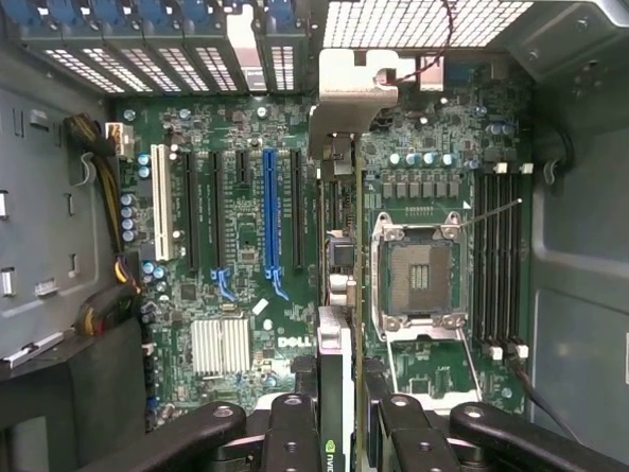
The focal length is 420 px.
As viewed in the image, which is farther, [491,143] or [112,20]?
[491,143]

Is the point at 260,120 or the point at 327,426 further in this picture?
the point at 260,120

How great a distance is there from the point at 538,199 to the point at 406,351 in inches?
6.26

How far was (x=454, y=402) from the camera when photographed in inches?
11.26

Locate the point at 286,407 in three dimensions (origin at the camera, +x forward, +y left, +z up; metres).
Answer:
(0.104, 0.007, -0.043)

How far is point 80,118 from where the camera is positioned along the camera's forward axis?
0.25 meters

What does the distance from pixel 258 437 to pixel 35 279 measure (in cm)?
19.3

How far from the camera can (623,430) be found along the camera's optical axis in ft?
0.79

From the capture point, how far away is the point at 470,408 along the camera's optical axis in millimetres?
101

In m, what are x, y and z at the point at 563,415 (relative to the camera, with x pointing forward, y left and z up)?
(0.296, -0.180, -0.129)

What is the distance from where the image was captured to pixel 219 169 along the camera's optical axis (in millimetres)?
320

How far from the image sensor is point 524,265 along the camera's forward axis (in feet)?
1.10

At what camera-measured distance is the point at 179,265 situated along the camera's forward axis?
1.063 feet

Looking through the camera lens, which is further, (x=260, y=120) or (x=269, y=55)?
(x=260, y=120)

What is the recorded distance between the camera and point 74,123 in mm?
248

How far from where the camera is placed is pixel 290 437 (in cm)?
8.8

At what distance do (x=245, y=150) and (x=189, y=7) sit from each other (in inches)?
5.06

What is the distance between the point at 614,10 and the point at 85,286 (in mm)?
335

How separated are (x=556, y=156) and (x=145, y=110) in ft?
1.01

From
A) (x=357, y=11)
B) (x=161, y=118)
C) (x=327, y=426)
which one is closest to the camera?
(x=327, y=426)

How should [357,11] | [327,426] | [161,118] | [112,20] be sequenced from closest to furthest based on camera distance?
1. [327,426]
2. [112,20]
3. [357,11]
4. [161,118]

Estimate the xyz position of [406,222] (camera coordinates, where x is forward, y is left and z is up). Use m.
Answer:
(0.328, -0.073, 0.011)

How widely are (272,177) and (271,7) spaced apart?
13.6 cm
